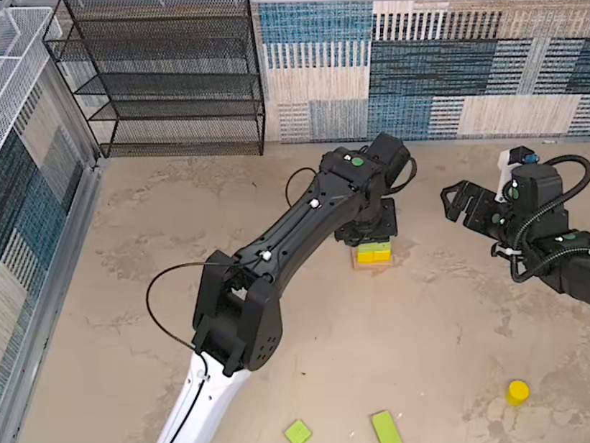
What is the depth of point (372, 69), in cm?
112.1
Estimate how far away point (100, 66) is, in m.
1.094
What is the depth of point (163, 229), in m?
1.086
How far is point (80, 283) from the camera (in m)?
1.044
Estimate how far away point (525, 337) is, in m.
0.941
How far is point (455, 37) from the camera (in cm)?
107.3
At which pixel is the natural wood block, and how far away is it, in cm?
(357, 265), 102.3 cm
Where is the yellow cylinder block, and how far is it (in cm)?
(519, 391), 85.9 cm
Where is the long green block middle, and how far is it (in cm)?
(387, 432), 83.5 cm
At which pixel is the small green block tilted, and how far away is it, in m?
(297, 432), 0.834 m
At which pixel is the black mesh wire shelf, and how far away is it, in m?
(159, 73), 1.120 m
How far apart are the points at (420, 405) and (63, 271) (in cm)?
71.8
